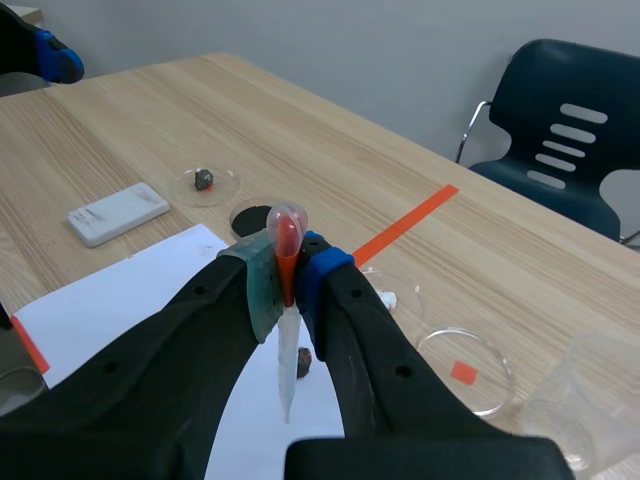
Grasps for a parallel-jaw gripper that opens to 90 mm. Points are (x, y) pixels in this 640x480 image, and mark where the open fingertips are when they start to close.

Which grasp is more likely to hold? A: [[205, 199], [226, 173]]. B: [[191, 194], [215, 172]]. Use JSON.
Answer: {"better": "B", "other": "slips"}

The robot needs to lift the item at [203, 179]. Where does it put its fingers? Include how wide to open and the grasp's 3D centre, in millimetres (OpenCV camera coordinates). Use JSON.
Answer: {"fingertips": [[185, 186], [223, 179]], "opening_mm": 52, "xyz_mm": [-165, -74, 530]}

